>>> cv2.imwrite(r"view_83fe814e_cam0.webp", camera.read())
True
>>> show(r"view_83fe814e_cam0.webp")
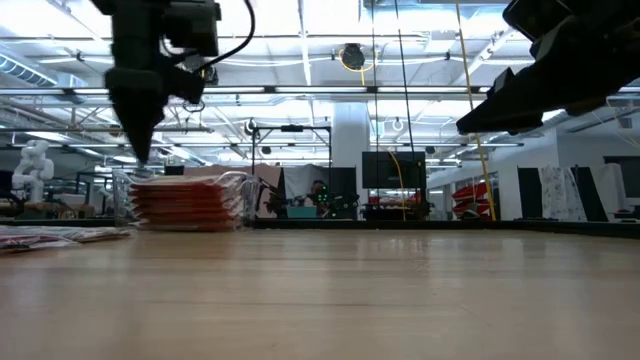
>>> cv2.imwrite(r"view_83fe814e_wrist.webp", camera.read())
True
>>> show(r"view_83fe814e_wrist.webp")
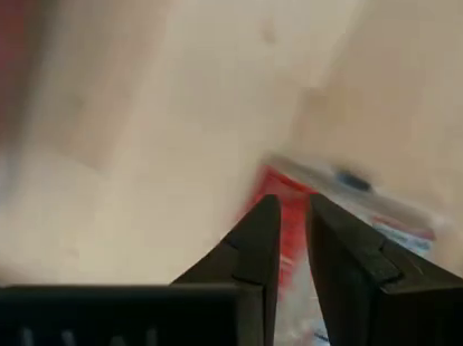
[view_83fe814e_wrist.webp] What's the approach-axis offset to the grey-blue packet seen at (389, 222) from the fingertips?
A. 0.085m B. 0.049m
A
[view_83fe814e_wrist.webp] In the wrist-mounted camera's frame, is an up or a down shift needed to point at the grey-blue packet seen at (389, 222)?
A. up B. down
B
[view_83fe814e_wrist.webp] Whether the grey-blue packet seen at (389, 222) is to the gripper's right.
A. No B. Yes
B
